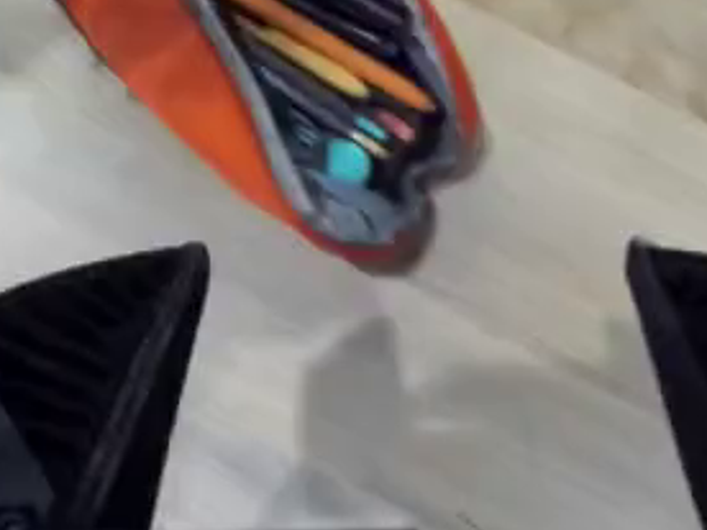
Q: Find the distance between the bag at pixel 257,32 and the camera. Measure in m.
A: 0.418
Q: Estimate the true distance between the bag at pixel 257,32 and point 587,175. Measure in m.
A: 0.169
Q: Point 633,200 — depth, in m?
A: 0.438
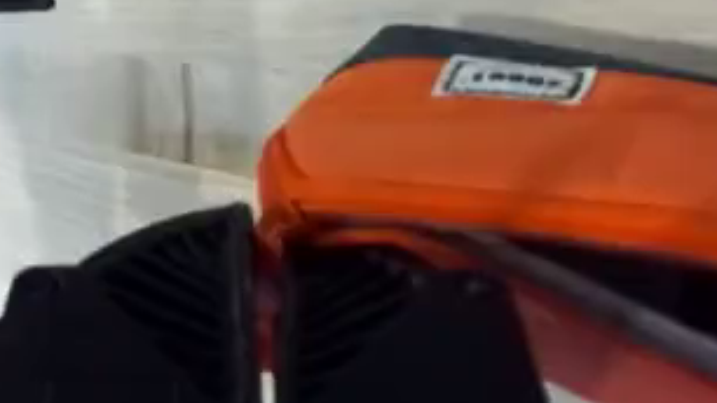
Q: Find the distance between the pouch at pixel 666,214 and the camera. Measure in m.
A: 0.195
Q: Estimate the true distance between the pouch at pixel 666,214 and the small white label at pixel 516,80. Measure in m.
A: 0.054
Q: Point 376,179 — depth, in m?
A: 0.199
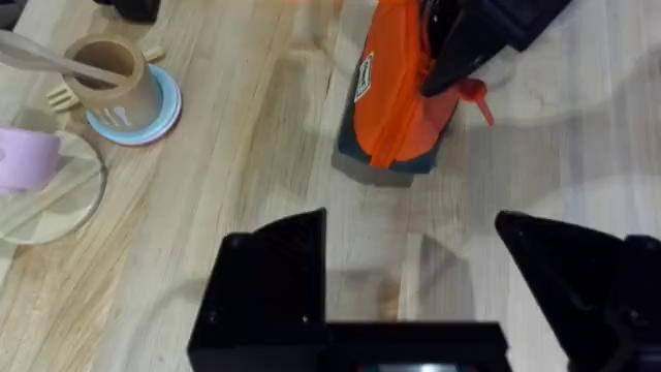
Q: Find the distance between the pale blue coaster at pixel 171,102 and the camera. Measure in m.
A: 0.341
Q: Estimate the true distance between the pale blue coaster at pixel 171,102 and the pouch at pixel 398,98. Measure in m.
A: 0.209
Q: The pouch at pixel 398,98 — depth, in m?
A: 0.251
